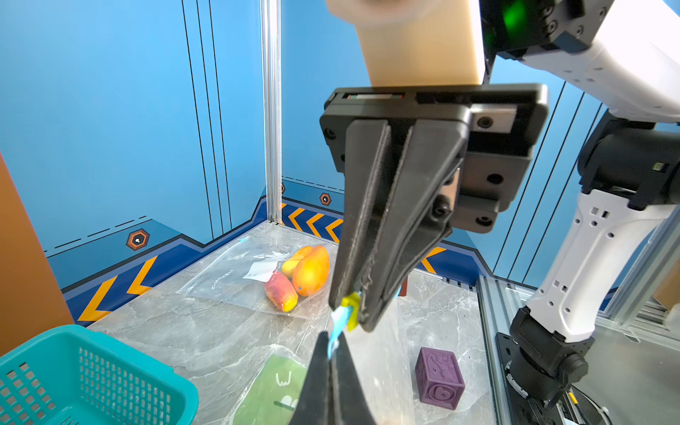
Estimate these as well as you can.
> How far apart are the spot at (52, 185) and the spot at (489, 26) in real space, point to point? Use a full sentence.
The actual distance between the spot at (52, 185) and the spot at (489, 26) is close to 62.4 cm.
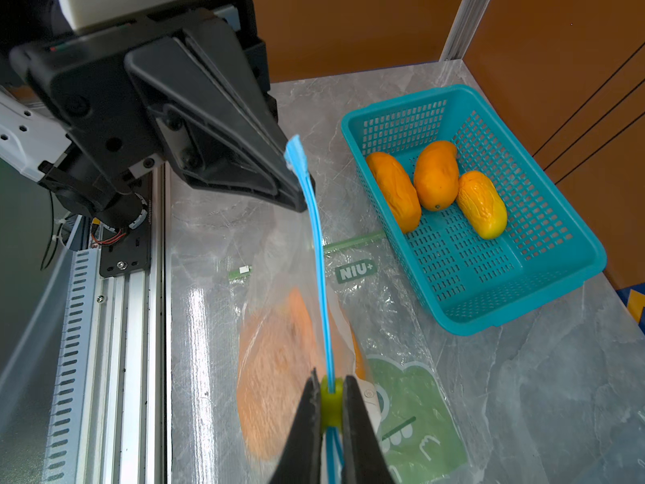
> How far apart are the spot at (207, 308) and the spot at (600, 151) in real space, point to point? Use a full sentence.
The actual distance between the spot at (207, 308) and the spot at (600, 151) is close to 68.3 cm.
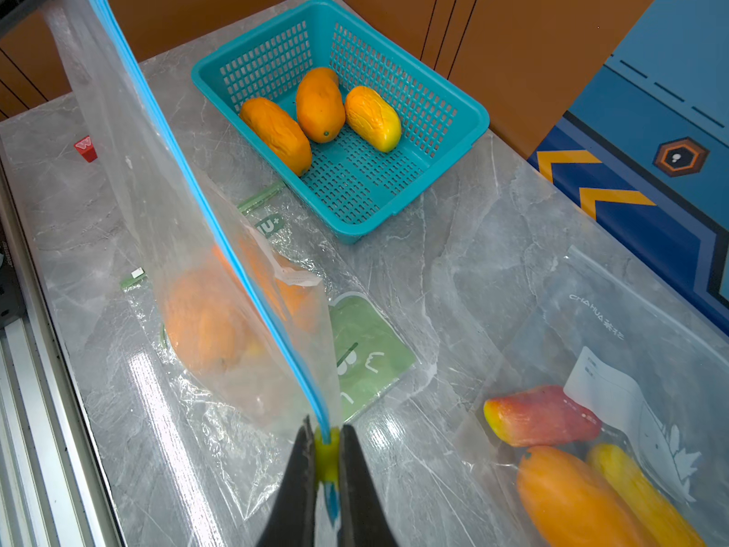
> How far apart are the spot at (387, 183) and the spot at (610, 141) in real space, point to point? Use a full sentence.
The actual distance between the spot at (387, 183) and the spot at (610, 141) is close to 30.0 cm.
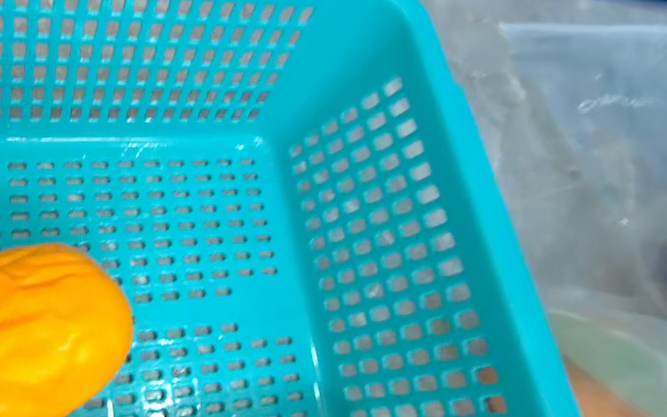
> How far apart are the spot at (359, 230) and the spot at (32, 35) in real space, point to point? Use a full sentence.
The actual distance between the spot at (359, 230) and the spot at (32, 35) is close to 18.8 cm.
